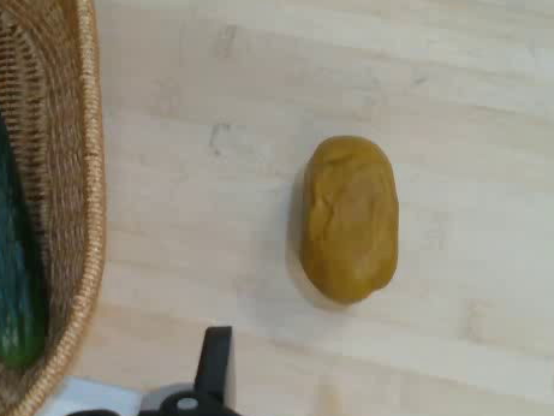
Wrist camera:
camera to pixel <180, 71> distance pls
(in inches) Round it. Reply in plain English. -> The camera is separated from pixel <180, 71> by 19 in.
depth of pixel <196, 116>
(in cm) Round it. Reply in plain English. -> Measured from the camera, pixel <196, 116> is 47 cm away.
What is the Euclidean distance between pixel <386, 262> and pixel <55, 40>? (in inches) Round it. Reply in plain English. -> The vector from pixel <386, 262> to pixel <55, 40> has a length of 10 in.
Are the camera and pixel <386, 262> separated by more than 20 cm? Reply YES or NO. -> YES
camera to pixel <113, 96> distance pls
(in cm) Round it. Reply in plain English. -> Looking through the camera, pixel <113, 96> is about 47 cm away.
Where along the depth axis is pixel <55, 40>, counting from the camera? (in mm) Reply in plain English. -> The camera is separated from pixel <55, 40> by 458 mm.
